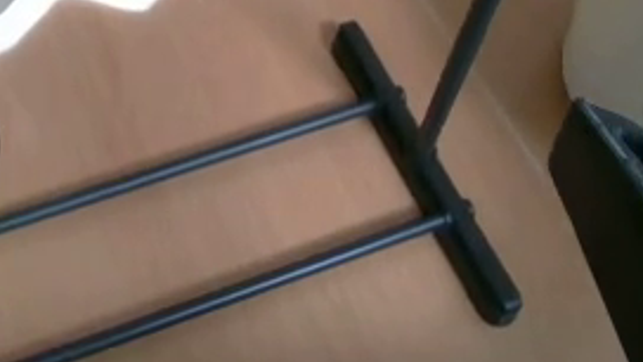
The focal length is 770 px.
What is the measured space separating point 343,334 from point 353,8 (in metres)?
0.45

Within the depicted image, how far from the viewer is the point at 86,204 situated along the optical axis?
2.810 feet

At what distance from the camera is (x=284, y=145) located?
93.5 cm

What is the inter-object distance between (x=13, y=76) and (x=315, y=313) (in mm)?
482

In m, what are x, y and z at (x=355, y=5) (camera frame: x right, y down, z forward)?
(0.043, -0.237, 1.057)

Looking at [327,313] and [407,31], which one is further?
[407,31]

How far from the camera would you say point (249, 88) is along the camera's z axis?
971 millimetres

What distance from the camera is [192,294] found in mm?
832

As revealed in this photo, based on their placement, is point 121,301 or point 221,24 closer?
point 121,301

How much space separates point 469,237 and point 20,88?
567 millimetres

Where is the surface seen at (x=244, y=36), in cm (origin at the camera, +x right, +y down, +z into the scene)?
(-10.3, -19.0, 101.1)

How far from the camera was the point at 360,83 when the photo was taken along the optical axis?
38.42 inches

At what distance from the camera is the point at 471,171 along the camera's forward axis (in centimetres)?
94.6

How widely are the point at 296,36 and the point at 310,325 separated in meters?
0.39

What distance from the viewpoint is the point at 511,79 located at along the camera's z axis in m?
1.02

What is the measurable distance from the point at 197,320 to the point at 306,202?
187mm

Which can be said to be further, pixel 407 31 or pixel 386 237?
pixel 407 31

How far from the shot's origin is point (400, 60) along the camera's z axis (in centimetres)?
101.8

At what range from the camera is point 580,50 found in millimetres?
950

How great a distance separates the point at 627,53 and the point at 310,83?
0.36 metres

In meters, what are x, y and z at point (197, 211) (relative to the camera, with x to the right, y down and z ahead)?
(-0.144, 0.035, 0.880)
